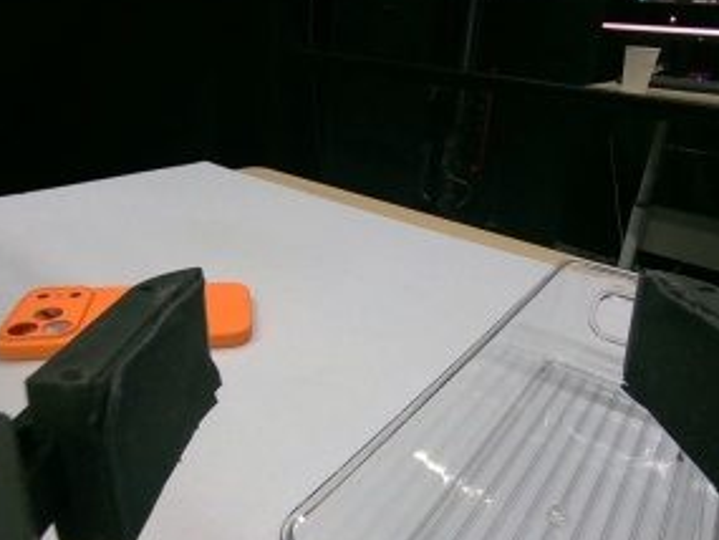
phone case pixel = (230, 316)
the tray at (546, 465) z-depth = 10.7 in
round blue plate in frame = no
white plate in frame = no
